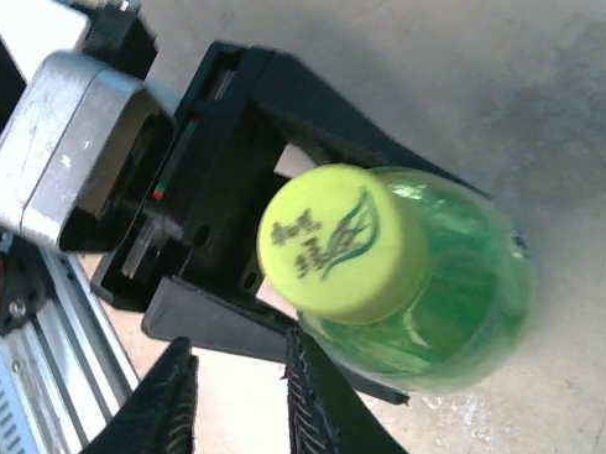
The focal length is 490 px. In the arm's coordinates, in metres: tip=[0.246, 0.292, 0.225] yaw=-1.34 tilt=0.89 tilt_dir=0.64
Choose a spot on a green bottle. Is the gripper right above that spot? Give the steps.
Green bottle: at (402, 269)
Where the gripper would land: (413, 352)
Error right in the picture ≈ 0.033 m (measured in the arm's xy plane; from this camera angle, the point appears left of the landing spot)
Error up in the picture ≈ 0.016 m
Picture right, in the arm's axes = (cos(yaw), sin(yaw)) = (cos(-1.34), sin(-1.34)) = (0.229, -0.973)
Picture up, in the arm's axes = (-sin(yaw), cos(yaw)) = (0.973, 0.229)
Move = error right · picture right + error up · picture up = 0.033 · (0.229, -0.973) + 0.016 · (0.973, 0.229) = (0.023, -0.028) m
New position = tip + move = (0.246, 0.292) + (0.023, -0.028) = (0.269, 0.264) m
Distance to move = √(0.023² + (-0.028)²) = 0.036 m
Lined up (within 0.02 m)? 0.036 ≥ 0.02, so no
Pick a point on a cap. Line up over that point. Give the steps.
Cap: at (341, 246)
Where the gripper would land: (413, 352)
Error right in the picture ≈ 0.022 m (measured in the arm's xy plane; from this camera angle, the point appears left of the landing spot)
Error up in the picture ≈ 0.020 m
Picture right, in the arm's axes = (cos(yaw), sin(yaw)) = (cos(-1.34), sin(-1.34)) = (0.229, -0.973)
Picture up, in the arm's axes = (-sin(yaw), cos(yaw)) = (0.973, 0.229)
Move = error right · picture right + error up · picture up = 0.022 · (0.229, -0.973) + 0.020 · (0.973, 0.229) = (0.024, -0.017) m
New position = tip + move = (0.246, 0.292) + (0.024, -0.017) = (0.270, 0.275) m
Distance to move = √(0.024² + (-0.017)²) = 0.029 m
Lined up to begin with (within 0.02 m)? 0.029 ≥ 0.02, so no
